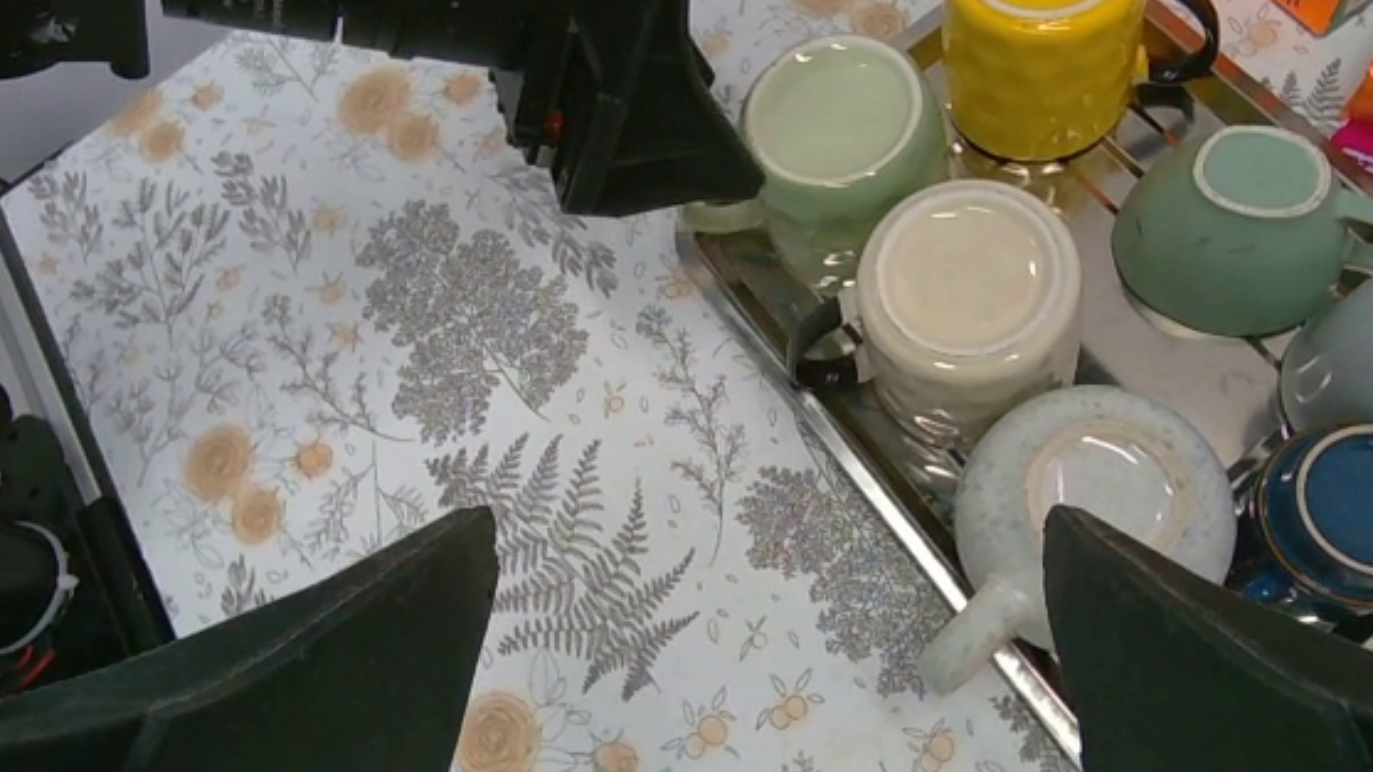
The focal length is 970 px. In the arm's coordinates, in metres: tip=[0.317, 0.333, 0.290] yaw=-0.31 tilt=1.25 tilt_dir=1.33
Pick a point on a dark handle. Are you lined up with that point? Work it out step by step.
Dark handle: pixel (1181, 65)
Spot straight below the gripper: (901, 685)
Gap right in the image ≈ 0.143 m
Gap up in the image ≈ 0.272 m
Image right, in the arm's axes = (cos(yaw), sin(yaw)) = (cos(-0.31), sin(-0.31)) = (0.952, -0.305)
Image up, in the arm's axes = (-sin(yaw), cos(yaw)) = (0.305, 0.952)
Move = gap right × image right + gap up × image up = 0.143 × (0.952, -0.305) + 0.272 × (0.305, 0.952) = (0.219, 0.215) m
Goal = tip + move = (0.317, 0.333) + (0.219, 0.215) = (0.536, 0.548) m
Distance to move = √(0.219² + 0.215²) = 0.307 m
Lined up (within 0.02 m)? 0.307 ≥ 0.02, so no
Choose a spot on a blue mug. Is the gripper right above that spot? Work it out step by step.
Blue mug: pixel (1356, 509)
Spot straight below the gripper: (901, 685)
Gap right in the image ≈ 0.155 m
Gap up in the image ≈ 0.045 m
Image right, in the arm's axes = (cos(yaw), sin(yaw)) = (cos(-0.31), sin(-0.31)) = (0.952, -0.305)
Image up, in the arm's axes = (-sin(yaw), cos(yaw)) = (0.305, 0.952)
Move = gap right × image right + gap up × image up = 0.155 × (0.952, -0.305) + 0.045 × (0.305, 0.952) = (0.161, -0.004) m
Goal = tip + move = (0.317, 0.333) + (0.161, -0.004) = (0.478, 0.329) m
Distance to move = √(0.161² + (-0.004)²) = 0.161 m
Lined up (within 0.02 m)? 0.161 ≥ 0.02, so no
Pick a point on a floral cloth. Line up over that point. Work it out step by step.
Floral cloth: pixel (338, 324)
Spot straight below the gripper: (901, 685)
Gap right in the image ≈ -0.287 m
Gap up in the image ≈ 0.186 m
Image right, in the arm's axes = (cos(yaw), sin(yaw)) = (cos(-0.31), sin(-0.31)) = (0.952, -0.305)
Image up, in the arm's axes = (-sin(yaw), cos(yaw)) = (0.305, 0.952)
Move = gap right × image right + gap up × image up = -0.287 × (0.952, -0.305) + 0.186 × (0.305, 0.952) = (-0.216, 0.265) m
Goal = tip + move = (0.317, 0.333) + (-0.216, 0.265) = (0.101, 0.598) m
Distance to move = √((-0.216)² + 0.265²) = 0.342 m
Lined up to begin with (within 0.02 m)? 0.342 ≥ 0.02, so no
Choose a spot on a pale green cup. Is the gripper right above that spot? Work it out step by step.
Pale green cup: pixel (1236, 245)
Spot straight below the gripper: (901, 685)
Gap right in the image ≈ 0.142 m
Gap up in the image ≈ 0.159 m
Image right, in the arm's axes = (cos(yaw), sin(yaw)) = (cos(-0.31), sin(-0.31)) = (0.952, -0.305)
Image up, in the arm's axes = (-sin(yaw), cos(yaw)) = (0.305, 0.952)
Move = gap right × image right + gap up × image up = 0.142 × (0.952, -0.305) + 0.159 × (0.305, 0.952) = (0.184, 0.108) m
Goal = tip + move = (0.317, 0.333) + (0.184, 0.108) = (0.501, 0.441) m
Distance to move = √(0.184² + 0.108²) = 0.213 m
Lined up (within 0.02 m)? 0.213 ≥ 0.02, so no
